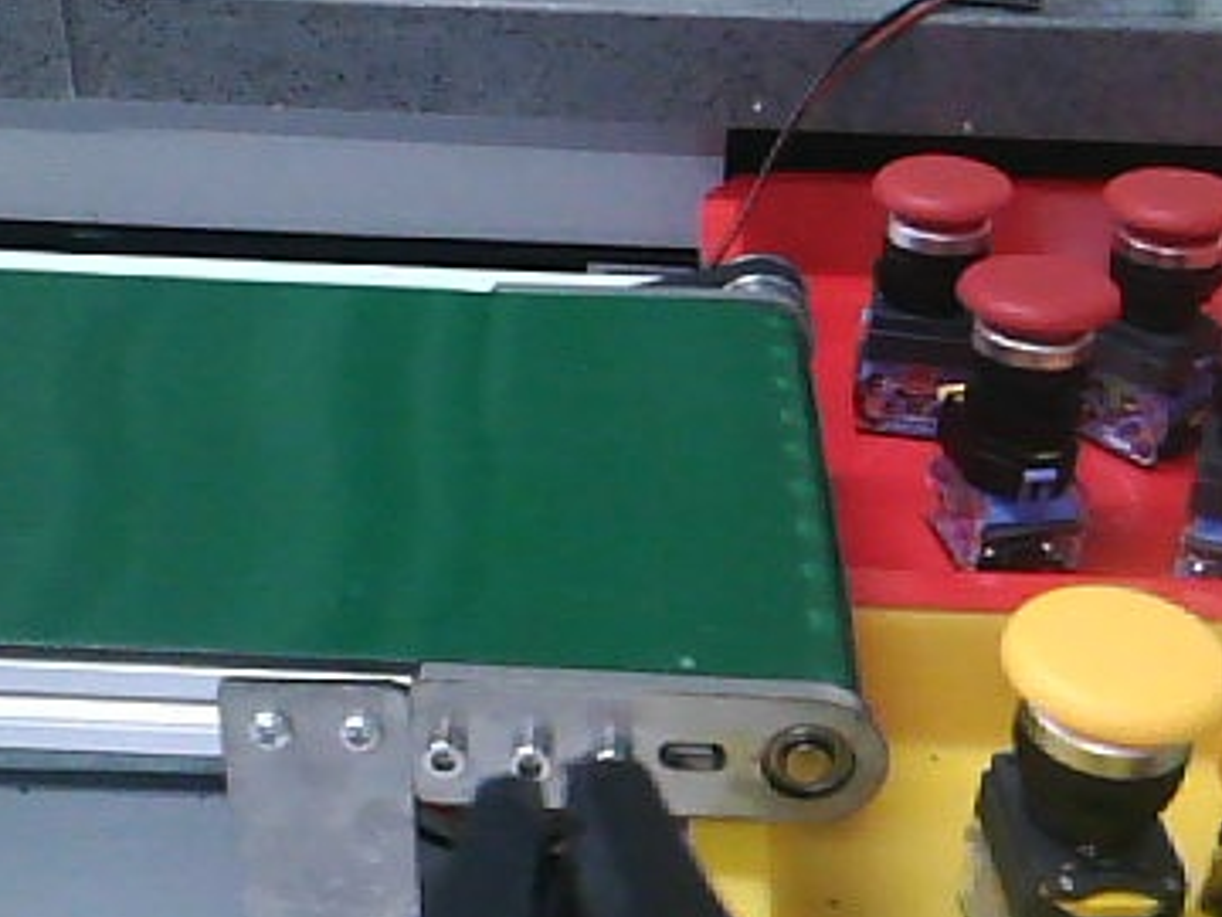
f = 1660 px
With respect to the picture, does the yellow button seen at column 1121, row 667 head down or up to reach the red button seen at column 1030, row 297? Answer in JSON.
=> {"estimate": "up"}
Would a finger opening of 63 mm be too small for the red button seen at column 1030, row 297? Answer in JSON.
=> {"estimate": false}
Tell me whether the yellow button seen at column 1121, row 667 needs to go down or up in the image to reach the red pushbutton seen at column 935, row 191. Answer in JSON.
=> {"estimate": "up"}
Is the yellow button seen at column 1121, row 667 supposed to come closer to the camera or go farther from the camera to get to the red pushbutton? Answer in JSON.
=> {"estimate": "farther"}
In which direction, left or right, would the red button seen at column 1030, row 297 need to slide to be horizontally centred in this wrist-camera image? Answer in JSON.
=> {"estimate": "left"}
